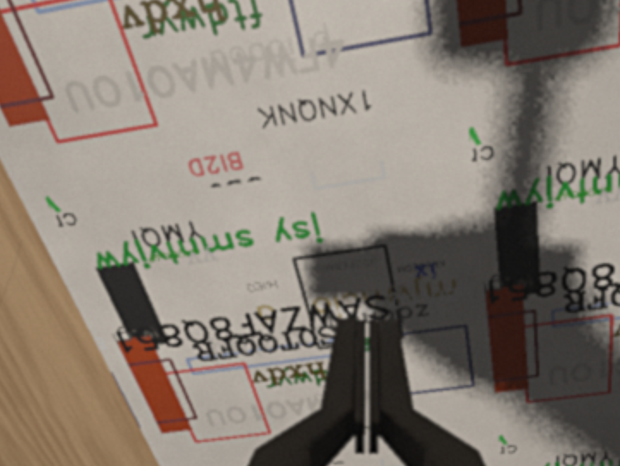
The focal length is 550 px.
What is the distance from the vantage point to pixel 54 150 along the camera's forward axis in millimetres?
178

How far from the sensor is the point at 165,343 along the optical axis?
21.8cm

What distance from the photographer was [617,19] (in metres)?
0.140

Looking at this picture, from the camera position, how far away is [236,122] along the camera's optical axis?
6.59 inches

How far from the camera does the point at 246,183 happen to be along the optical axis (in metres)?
0.178

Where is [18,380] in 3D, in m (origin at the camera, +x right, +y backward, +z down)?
(-0.114, -0.235, 0.057)

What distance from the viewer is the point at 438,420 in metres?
0.229

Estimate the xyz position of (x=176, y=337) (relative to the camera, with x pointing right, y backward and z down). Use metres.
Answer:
(-0.049, -0.216, 0.038)

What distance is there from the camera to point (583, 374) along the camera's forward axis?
0.686ft

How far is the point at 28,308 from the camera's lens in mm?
214

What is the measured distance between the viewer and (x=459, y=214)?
17.7 centimetres

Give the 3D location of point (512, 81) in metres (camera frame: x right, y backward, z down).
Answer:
(0.059, -0.152, -0.044)
